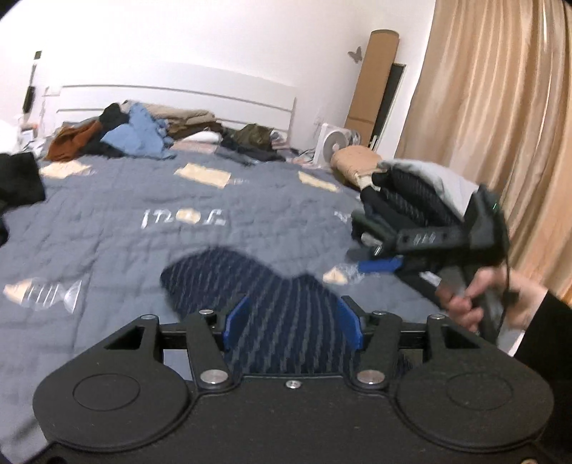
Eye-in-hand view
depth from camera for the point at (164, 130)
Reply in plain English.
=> From the lens, the point at (164, 130) is about 1251 millimetres away.
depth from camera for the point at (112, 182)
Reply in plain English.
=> From the lens, the point at (112, 182) is about 648 millimetres away.
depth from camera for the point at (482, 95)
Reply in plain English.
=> From the lens, the point at (482, 95) is about 1117 millimetres away.
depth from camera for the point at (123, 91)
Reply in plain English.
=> From the lens, the point at (123, 91) is about 1298 millimetres away.
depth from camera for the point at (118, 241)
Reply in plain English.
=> From the lens, the point at (118, 241) is about 423 millimetres away.
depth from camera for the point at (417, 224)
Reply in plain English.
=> From the lens, the point at (417, 224) is about 572 millimetres away.
